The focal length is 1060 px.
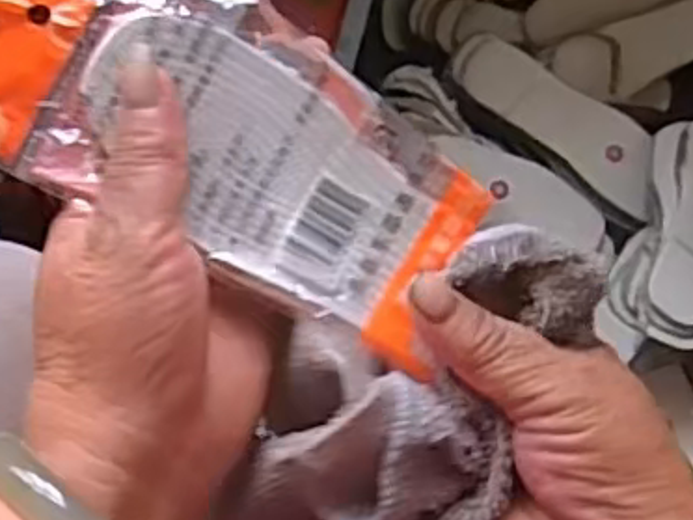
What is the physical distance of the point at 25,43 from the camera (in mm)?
305

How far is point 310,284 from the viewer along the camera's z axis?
317 mm

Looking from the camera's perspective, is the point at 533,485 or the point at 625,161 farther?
the point at 625,161

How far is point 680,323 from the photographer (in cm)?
81.0

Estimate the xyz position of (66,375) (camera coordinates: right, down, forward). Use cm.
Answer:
(-7.6, 3.1, 28.3)

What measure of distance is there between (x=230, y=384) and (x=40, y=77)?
0.106 m

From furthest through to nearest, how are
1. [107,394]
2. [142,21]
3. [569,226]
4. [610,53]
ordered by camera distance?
[610,53] → [569,226] → [142,21] → [107,394]

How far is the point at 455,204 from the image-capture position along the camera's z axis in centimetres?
32.8

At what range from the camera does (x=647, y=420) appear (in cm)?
30.4

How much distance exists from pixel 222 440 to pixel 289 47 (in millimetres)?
120

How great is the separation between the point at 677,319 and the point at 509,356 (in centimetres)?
54.5

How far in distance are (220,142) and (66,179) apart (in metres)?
0.047

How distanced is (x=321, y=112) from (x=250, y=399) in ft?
0.293

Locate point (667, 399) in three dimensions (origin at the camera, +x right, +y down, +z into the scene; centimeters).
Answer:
(26.8, 11.7, 89.3)

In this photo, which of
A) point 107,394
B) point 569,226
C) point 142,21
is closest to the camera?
point 107,394

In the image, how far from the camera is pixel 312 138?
320mm

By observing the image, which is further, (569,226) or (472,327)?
(569,226)

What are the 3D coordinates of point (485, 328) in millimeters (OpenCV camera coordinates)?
(40, 20, 308)

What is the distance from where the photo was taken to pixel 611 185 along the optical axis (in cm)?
92.5

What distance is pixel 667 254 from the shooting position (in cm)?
83.1

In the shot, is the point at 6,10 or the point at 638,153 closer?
the point at 6,10

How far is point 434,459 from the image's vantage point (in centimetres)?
31.1

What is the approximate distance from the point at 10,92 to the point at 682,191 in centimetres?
66.9
